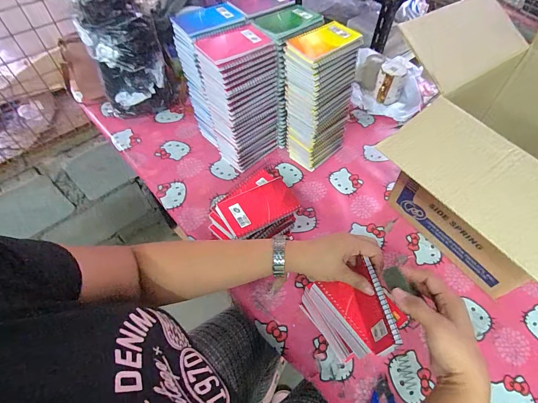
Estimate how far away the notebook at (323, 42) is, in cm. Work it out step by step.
Endpoints: (285, 53), (353, 30)
Physical size ≈ 14.5 cm
Size in the image = sqrt((353 - 285)^2 + (53 - 30)^2) = 72 px
Focal length ≈ 310 px
Distance from the camera = focal length * physical size / size in the image = 310 * 14.5 / 72 = 62.4 cm
